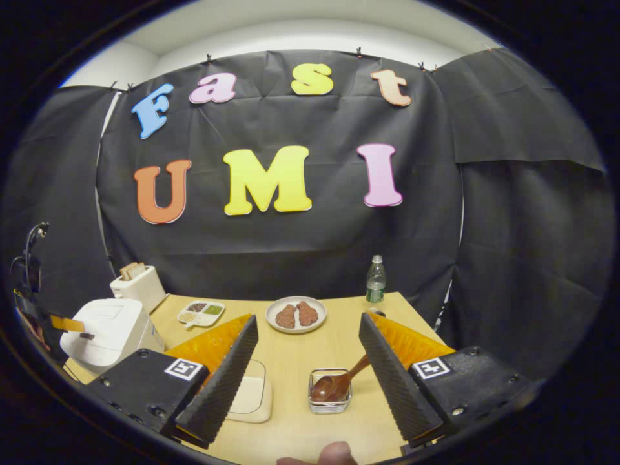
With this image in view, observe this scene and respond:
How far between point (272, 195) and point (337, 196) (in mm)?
269

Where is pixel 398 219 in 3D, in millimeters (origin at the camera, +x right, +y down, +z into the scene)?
(394, -68, 876)

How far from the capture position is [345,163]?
85.5 cm

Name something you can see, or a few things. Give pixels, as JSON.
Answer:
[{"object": "cooker", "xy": [108, 332]}, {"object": "metal chopstick holder", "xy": [329, 400]}]

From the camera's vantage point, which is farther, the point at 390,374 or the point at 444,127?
the point at 444,127

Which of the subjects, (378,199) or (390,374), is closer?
(390,374)

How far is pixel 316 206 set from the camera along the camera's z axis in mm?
857

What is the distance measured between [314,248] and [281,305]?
29.7cm

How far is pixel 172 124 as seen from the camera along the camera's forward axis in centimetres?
70.3

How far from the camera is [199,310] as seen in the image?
0.645 m

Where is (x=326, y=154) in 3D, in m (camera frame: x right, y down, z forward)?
(0.073, -0.388, 0.852)

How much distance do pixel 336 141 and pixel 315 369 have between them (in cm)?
95.3

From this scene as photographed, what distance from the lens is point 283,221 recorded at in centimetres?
85.2

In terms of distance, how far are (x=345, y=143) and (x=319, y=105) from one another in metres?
0.259

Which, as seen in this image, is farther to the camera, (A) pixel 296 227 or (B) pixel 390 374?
(A) pixel 296 227

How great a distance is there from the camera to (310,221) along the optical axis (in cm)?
85.6

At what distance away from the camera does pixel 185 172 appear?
77.1 cm

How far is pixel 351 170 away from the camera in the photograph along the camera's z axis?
2.805ft
